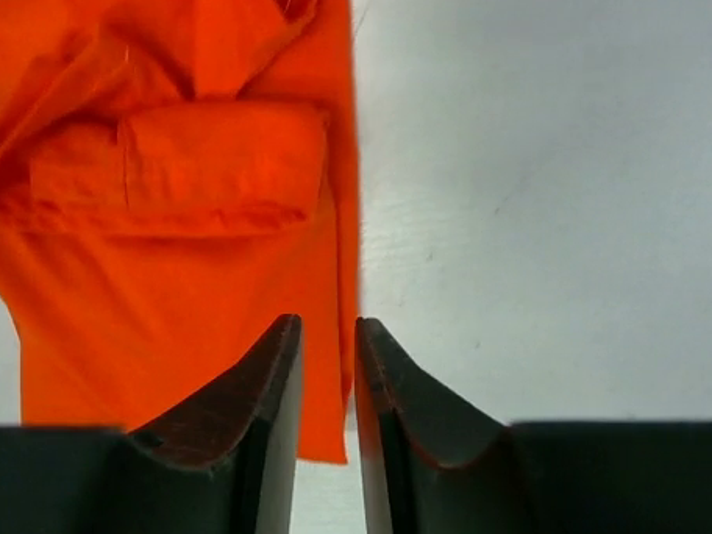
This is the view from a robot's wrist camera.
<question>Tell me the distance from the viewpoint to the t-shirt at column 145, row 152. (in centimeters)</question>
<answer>23.4 centimeters</answer>
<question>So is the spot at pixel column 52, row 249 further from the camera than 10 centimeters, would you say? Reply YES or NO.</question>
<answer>YES</answer>
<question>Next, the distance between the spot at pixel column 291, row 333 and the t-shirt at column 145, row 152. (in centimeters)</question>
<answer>13.9 centimeters</answer>
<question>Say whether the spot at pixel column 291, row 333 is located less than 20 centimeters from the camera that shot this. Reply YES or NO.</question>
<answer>YES</answer>
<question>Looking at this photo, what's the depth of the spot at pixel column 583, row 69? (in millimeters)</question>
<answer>253 millimeters</answer>
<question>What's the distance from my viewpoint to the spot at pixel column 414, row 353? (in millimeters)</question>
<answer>311 millimeters</answer>
